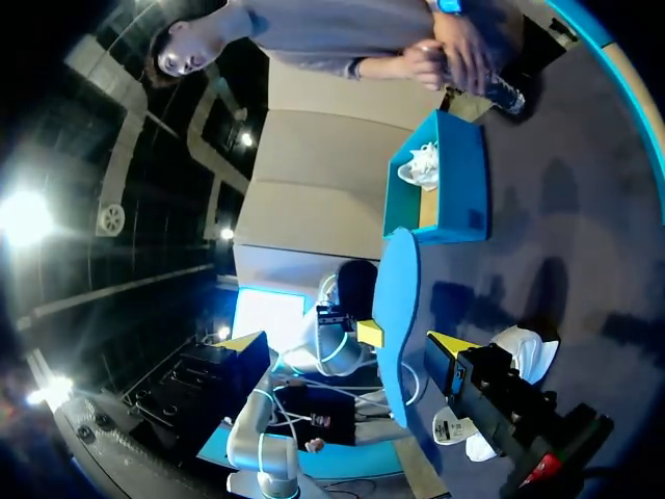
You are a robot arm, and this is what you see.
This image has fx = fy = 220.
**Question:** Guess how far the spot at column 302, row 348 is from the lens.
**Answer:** 0.457 metres or so.

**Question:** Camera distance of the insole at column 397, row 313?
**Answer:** About 0.209 metres.

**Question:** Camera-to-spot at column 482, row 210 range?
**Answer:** Its depth is about 0.413 metres.

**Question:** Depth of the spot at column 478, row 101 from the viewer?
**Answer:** It's 1.307 metres away.

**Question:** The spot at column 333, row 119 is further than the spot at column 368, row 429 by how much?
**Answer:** It's 0.940 metres farther away.

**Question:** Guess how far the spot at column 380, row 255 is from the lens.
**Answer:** About 1.942 metres.

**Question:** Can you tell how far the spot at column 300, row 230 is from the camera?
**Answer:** About 1.881 metres from the camera.

